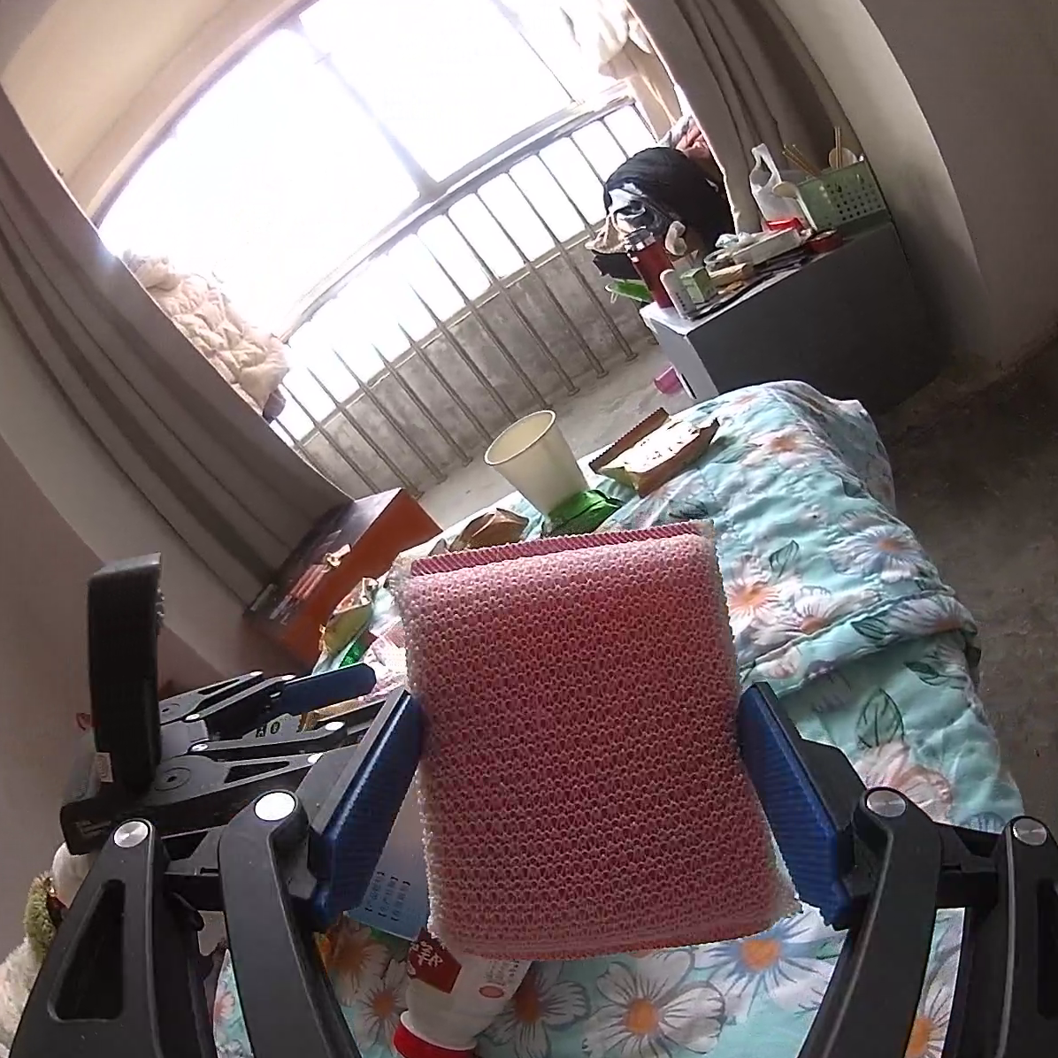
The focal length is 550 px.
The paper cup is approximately 6.2 centimeters in width.
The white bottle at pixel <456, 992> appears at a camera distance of 18.7 centimeters.
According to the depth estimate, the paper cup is 46.2 centimeters from the camera.
